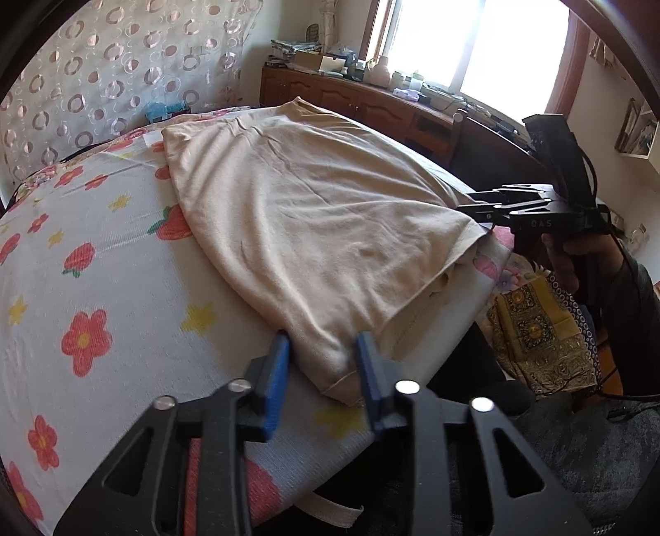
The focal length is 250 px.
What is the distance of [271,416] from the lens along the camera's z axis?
2.82 inches

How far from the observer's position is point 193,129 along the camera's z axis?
269mm

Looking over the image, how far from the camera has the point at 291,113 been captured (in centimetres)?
33.5

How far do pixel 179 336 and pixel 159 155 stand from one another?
0.251m

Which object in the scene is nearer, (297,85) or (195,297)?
(195,297)

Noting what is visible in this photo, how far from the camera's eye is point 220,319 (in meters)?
0.129

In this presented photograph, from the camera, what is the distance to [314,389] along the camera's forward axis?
0.115 meters

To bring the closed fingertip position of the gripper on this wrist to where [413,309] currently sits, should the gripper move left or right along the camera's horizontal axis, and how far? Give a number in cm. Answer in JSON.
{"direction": "right", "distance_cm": 5.5}

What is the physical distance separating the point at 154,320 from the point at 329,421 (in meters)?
0.106

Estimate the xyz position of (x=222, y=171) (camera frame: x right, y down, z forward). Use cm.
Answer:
(-9.2, -9.7, 20.7)

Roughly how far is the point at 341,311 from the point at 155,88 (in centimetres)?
215.3

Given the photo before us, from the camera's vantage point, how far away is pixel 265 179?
0.212 metres

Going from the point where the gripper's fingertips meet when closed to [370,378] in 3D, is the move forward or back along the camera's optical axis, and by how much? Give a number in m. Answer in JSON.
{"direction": "back", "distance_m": 0.049}

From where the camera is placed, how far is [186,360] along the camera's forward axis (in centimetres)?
10.9

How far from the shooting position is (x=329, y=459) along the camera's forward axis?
9.3 centimetres

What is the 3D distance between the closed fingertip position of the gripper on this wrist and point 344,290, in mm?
31

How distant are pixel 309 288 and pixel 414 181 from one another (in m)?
0.178

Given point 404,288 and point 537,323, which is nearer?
point 404,288

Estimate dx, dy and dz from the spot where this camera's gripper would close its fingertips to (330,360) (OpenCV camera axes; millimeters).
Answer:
(3, 2, -21)

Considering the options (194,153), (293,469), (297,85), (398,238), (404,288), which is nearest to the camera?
(293,469)

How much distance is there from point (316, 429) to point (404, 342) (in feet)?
0.235

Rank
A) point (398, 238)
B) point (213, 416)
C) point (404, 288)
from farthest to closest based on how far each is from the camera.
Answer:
point (398, 238), point (404, 288), point (213, 416)

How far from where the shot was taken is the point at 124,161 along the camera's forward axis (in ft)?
0.731

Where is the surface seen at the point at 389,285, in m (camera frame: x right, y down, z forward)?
(0.038, 0.005, 0.146)

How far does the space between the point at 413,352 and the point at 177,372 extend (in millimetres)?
129

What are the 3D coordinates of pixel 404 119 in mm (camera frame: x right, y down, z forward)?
(432, -839, 1122)

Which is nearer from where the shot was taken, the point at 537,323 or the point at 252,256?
the point at 252,256
